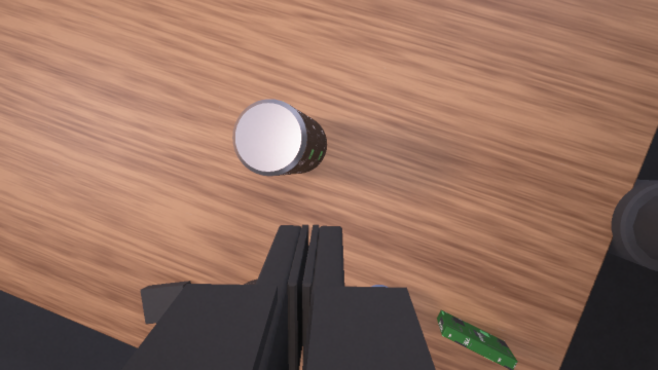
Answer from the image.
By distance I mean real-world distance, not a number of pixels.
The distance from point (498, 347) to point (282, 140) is 29.8cm.
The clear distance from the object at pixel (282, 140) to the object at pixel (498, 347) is 21.0cm.
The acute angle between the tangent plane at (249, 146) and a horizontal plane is 0°.
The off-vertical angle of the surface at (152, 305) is 90°.
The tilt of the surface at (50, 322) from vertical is 0°.
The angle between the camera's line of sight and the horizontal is 81°.
